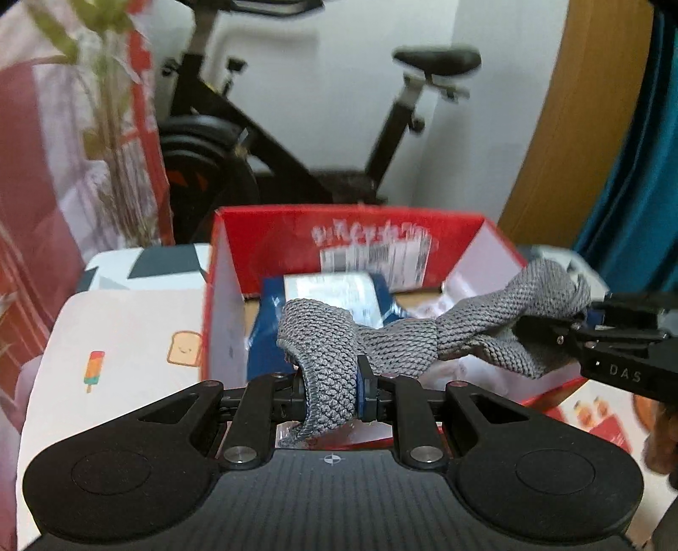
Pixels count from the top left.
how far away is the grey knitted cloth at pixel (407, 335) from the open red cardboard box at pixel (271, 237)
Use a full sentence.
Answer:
The straight-line distance between the open red cardboard box at pixel (271, 237) and the grey knitted cloth at pixel (407, 335) is 19.0 centimetres.
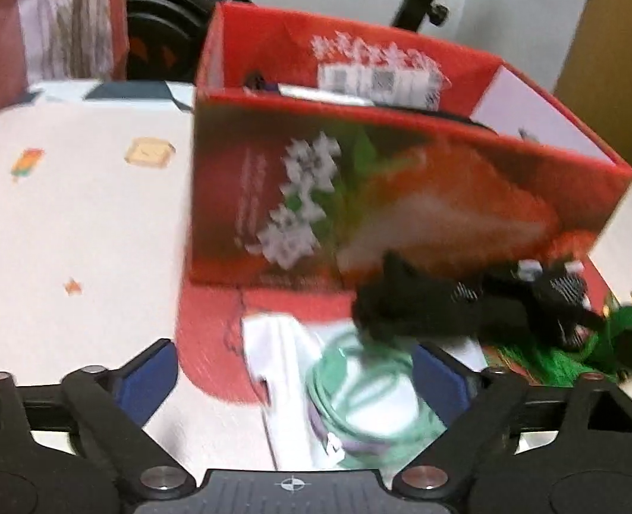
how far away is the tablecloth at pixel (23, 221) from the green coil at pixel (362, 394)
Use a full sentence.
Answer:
The straight-line distance between the green coil at pixel (362, 394) and the tablecloth at pixel (23, 221) is 25.9 centimetres.
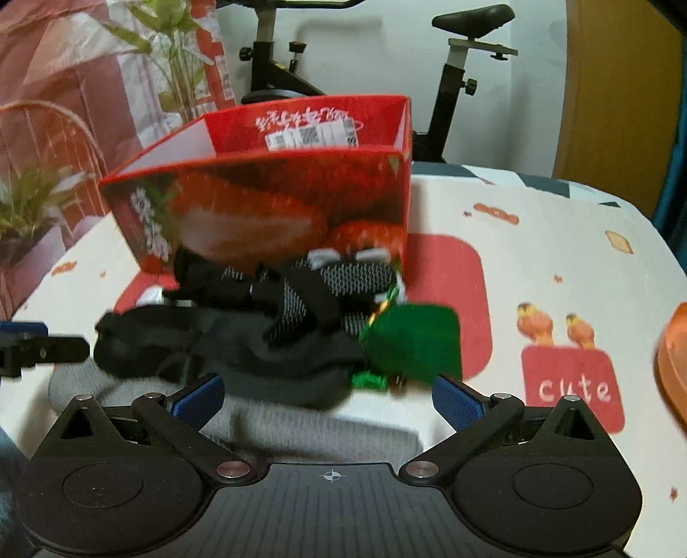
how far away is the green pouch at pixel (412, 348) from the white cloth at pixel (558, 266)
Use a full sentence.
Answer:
The straight-line distance between the white cloth at pixel (558, 266) and the green pouch at pixel (412, 348) is 21.6 centimetres.
